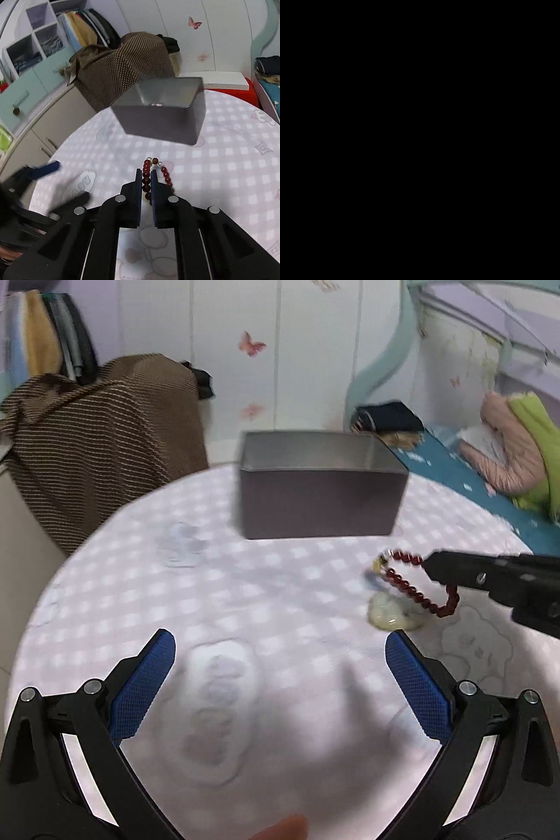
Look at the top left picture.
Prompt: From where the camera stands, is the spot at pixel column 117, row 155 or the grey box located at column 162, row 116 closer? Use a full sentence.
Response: From the camera's viewpoint, the closer of the spot at pixel column 117, row 155 and the grey box located at column 162, row 116 is the grey box located at column 162, row 116.

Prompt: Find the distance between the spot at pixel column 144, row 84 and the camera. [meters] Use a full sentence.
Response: The camera sees the spot at pixel column 144, row 84 at a depth of 0.261m.

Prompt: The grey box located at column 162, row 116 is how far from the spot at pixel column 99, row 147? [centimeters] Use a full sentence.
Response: Going straight from the spot at pixel column 99, row 147 to the grey box located at column 162, row 116 covers 15.4cm.

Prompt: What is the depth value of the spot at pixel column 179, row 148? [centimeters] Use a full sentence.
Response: The spot at pixel column 179, row 148 sits 19.4cm from the camera.

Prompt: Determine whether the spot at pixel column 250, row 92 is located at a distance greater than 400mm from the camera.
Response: yes

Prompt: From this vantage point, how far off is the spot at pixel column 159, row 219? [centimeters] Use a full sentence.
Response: Seen from the camera, the spot at pixel column 159, row 219 lies at a depth of 6.2cm.

